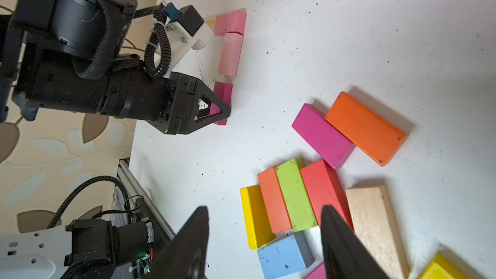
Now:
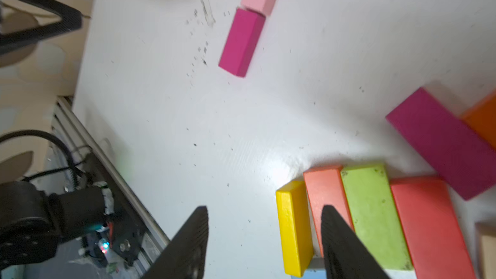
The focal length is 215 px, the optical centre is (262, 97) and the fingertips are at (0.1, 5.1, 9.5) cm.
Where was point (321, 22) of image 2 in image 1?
[261, 75]
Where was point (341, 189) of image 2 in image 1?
[277, 180]
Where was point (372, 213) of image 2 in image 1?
[293, 191]
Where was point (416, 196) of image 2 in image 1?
[313, 174]
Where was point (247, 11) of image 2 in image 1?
[222, 77]
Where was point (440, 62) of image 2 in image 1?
[319, 86]
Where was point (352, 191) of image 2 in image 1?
[282, 179]
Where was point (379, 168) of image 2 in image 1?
[293, 160]
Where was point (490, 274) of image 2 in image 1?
[352, 213]
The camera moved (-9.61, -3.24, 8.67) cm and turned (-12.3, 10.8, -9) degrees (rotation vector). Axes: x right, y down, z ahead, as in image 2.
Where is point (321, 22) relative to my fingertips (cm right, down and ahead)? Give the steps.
Same point in image 1: (261, 75)
Lens distortion: small
With the camera's turn undone = (261, 75) rotated by (12.3, -10.8, 9) degrees = (226, 23)
Disparity in x = 226 − 321 = -95 px
Pixels from centre = 226 − 262 = -36 px
Depth = (focal length × move right − pixels from centre × move ahead) / disparity = (215 × (-9.61) − (-36) × 8.67) / (-95) = (-2066.15 − (-312.12)) / (-95) = -1754.03 / (-95) = 18.5 cm
Right of the camera ≈ 5.1 cm
Down from the camera ≈ -6.1 cm
Offset = (right, down, depth) − fingertips = (5.1, -6.1, 18.5) − (0.1, 5.1, 9.5) = (5.0, -11.2, 9.0) cm
Would the fingertips close on that exact spot? no
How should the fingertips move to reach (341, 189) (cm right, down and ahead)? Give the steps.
Same point in image 1: (277, 180)
Lens distortion: small
With the camera's turn undone = (277, 180) rotated by (12.3, -10.8, 9) degrees = (228, 129)
Disparity in x = 228 − 341 = -113 px
Pixels from centre = 228 − 262 = -34 px
Depth = (focal length × move right − pixels from centre × move ahead) / disparity = (215 × (-9.61) − (-34) × 8.67) / (-113) = (-2066.15 − (-294.78)) / (-113) = -1771.37 / (-113) = 15.7 cm
Right of the camera ≈ 5.8 cm
Down from the camera ≈ 6.3 cm
Offset = (right, down, depth) − fingertips = (5.8, 6.3, 15.7) − (0.1, 5.1, 9.5) = (5.7, 1.2, 6.2) cm
Would the fingertips close on that exact spot? no
